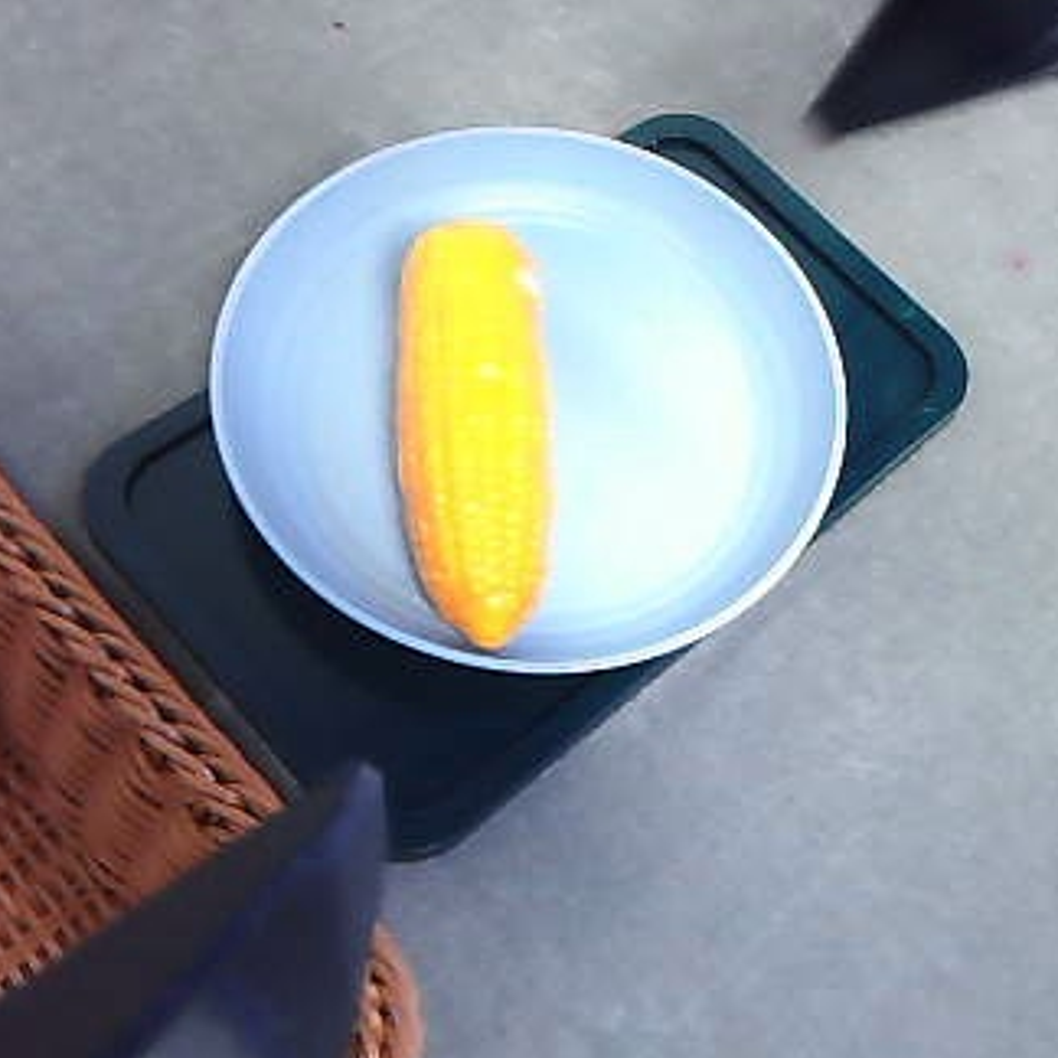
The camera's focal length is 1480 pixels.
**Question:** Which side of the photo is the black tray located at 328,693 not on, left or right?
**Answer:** right

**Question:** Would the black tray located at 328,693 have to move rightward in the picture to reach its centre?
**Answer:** yes

